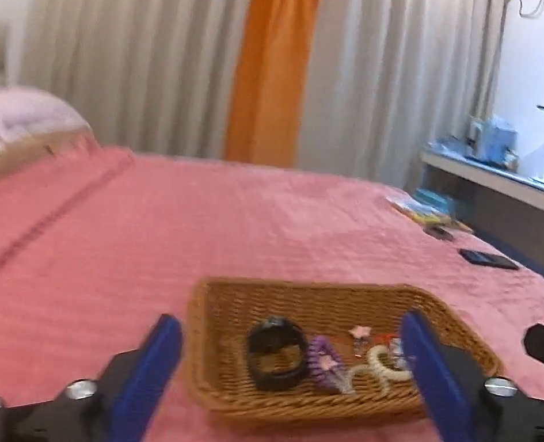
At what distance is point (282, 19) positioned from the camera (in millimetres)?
1786

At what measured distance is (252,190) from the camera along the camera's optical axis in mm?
1050

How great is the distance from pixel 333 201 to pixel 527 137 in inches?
65.86

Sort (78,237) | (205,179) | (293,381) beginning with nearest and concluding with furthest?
(293,381) → (78,237) → (205,179)

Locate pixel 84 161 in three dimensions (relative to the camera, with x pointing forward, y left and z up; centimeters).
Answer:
(105.7, 62.9, 19.9)

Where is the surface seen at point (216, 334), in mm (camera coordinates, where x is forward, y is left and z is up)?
(359, 59, -120)

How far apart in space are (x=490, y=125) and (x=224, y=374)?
2.301m

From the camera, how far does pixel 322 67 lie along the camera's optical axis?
196.0 centimetres

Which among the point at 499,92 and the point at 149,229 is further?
the point at 499,92

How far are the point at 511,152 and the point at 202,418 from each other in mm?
2388

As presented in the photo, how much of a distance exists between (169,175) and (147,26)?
3.855 ft

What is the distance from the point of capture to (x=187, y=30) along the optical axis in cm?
173.8

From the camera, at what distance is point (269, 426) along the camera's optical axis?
257 millimetres

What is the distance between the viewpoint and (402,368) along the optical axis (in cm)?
31.1

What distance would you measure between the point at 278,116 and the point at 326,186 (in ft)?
2.805

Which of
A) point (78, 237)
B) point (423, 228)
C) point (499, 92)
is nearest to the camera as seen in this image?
point (78, 237)

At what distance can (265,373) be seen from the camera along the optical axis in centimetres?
27.9

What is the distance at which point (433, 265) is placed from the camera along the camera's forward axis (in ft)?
2.183

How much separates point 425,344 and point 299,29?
6.939 ft

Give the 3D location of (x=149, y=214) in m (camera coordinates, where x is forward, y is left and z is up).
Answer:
(0.721, 0.260, 0.014)

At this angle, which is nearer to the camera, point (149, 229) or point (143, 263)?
point (143, 263)

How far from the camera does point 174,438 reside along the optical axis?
0.232 meters

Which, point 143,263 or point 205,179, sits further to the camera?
point 205,179
